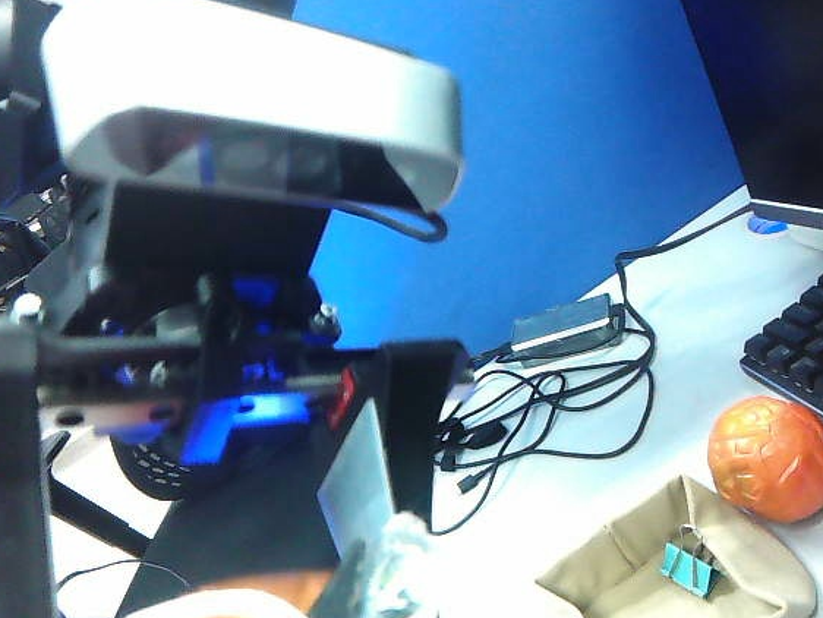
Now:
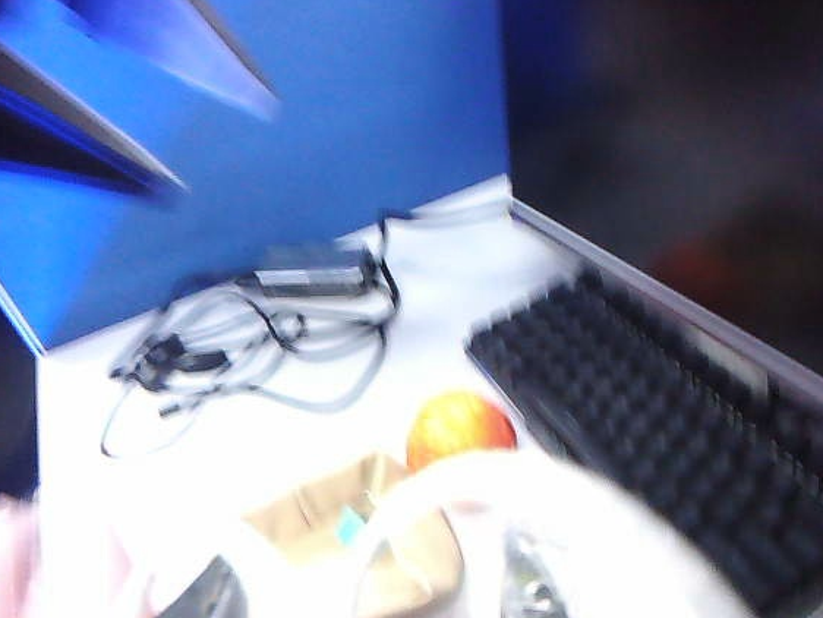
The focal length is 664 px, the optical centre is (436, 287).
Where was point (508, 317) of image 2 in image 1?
[781, 319]
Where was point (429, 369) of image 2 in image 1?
[709, 395]
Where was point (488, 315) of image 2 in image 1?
[756, 324]
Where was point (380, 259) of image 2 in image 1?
[626, 305]
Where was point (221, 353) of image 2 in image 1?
[501, 426]
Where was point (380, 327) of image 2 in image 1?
[642, 366]
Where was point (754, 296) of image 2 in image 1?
out of view
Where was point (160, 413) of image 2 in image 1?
[460, 490]
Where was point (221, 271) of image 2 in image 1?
[482, 354]
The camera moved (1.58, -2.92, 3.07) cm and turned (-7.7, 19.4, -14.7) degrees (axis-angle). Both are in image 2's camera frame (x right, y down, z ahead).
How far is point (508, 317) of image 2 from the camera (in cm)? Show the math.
Same point in image 1: (781, 319)
Lens distortion: small
Without the rotation = (781, 319) rotated by (7.7, -19.4, 14.7) degrees = (525, 282)
Disparity in y = 282 - 317 = -35 px
Pixels from centre = 282 - 287 = -5 px
Depth = (focal length * move down - pixels from centre * move ahead) / disparity = (664 * (-2.92) - (-5) * 3.07) / (-35) = (-1938.88 - (-15.35)) / (-35) = -1923.53 / (-35) = 55.0 cm
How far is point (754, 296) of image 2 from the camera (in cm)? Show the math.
Same point in image 1: out of view, so can't triangulate
Estimated depth ~ 33.6 cm
